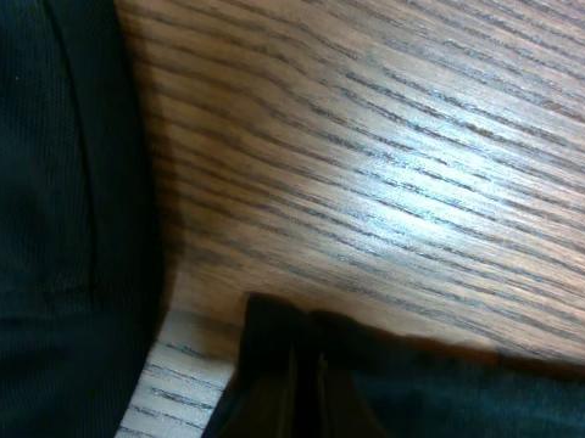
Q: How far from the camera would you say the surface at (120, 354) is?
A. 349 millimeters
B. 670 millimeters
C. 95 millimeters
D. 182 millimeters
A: C.
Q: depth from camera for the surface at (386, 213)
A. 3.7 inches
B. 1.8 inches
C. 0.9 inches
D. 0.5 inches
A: A.
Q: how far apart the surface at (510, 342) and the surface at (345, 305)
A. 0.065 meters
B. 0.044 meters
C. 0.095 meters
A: B.
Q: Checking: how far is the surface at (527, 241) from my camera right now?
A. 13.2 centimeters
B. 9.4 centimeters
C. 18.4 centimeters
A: B.
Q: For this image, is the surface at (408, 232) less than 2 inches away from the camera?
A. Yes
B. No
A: B.
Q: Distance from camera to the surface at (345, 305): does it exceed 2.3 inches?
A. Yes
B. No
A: A.
